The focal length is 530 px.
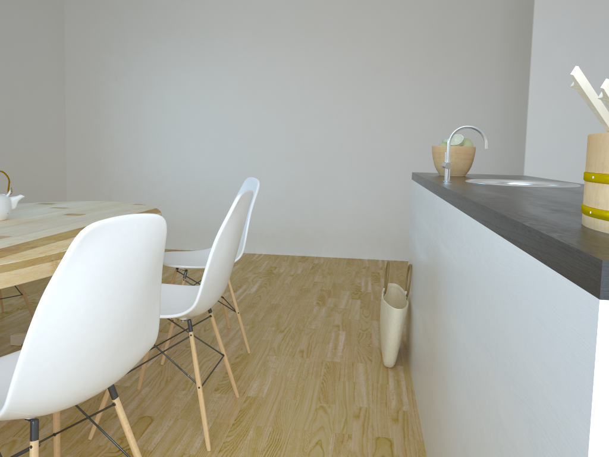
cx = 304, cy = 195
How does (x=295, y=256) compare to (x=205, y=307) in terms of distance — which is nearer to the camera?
(x=205, y=307)

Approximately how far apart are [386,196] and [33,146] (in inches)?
134

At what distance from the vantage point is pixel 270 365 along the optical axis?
258cm

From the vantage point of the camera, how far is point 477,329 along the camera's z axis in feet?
3.58

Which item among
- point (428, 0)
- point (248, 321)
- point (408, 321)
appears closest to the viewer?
point (408, 321)

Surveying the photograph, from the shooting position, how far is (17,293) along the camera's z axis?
12.2 feet

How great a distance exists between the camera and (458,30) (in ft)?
16.2

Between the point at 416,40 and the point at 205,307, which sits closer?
the point at 205,307

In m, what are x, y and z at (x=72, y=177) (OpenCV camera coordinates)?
(-2.44, -0.19, 5.53)

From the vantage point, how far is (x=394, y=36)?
5008mm

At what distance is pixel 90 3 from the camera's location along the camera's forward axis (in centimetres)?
535

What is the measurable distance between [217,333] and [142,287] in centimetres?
95

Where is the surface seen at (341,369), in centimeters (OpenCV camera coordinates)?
(18, 84, 255)

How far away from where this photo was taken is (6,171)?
4618 millimetres

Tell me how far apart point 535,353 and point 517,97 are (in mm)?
4661

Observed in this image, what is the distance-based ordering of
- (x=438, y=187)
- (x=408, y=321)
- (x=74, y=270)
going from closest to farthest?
(x=74, y=270), (x=438, y=187), (x=408, y=321)

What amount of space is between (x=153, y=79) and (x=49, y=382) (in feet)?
15.1

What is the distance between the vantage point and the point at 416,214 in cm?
254

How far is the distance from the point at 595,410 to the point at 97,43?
569cm

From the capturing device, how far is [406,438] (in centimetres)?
195

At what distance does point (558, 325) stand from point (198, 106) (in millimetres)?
4972

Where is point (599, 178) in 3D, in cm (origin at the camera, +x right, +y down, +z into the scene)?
(41, -2, 73)

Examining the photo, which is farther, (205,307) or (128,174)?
(128,174)
